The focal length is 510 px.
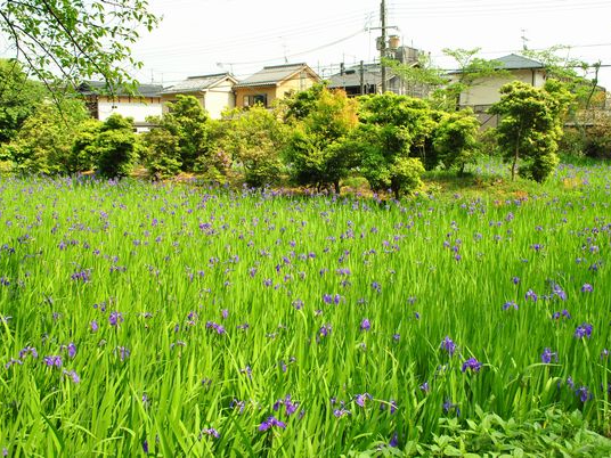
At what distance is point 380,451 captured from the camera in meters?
1.83

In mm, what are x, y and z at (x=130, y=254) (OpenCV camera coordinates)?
(-1551, 227, 4520)

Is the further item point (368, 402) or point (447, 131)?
point (447, 131)

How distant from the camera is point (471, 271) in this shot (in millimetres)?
3946

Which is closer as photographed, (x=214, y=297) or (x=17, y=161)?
(x=214, y=297)

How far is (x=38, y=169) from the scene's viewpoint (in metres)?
15.1

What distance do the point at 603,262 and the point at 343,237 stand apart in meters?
2.35

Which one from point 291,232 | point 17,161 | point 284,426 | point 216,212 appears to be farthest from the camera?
point 17,161

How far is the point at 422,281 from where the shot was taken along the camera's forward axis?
361 cm

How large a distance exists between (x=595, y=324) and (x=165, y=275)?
9.41 ft

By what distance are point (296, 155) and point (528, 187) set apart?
4.57 m

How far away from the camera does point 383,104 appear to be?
885 centimetres

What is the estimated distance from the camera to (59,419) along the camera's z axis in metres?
2.02

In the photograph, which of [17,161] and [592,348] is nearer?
[592,348]

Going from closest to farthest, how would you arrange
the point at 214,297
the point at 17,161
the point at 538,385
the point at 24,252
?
the point at 538,385
the point at 214,297
the point at 24,252
the point at 17,161

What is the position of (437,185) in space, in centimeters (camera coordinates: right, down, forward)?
(254, -85, 986)

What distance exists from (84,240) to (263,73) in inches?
1521

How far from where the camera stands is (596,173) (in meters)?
12.4

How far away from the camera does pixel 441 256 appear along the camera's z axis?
14.9 ft

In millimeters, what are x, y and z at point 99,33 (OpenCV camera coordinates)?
(-2008, -1908, 4976)

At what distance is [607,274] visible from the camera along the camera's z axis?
3667 millimetres

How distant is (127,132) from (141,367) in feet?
40.4

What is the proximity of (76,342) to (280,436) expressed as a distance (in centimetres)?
134
